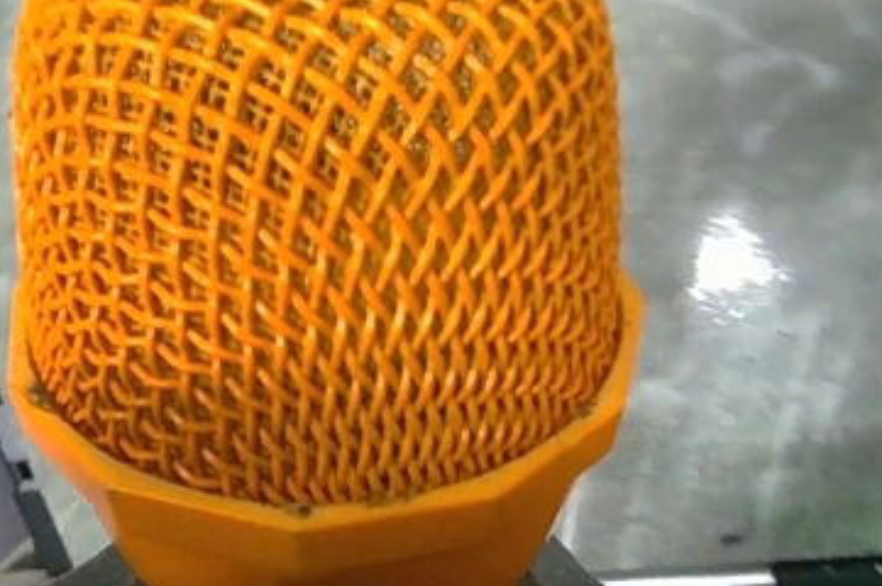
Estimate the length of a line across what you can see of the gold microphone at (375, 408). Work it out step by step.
Actual size ≈ 4.8 cm
Edges: (18, 408), (621, 408)
Size in pixels = 621 − 18 = 603 px
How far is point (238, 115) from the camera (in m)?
0.069
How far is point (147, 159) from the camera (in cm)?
7.0
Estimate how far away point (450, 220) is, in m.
0.073
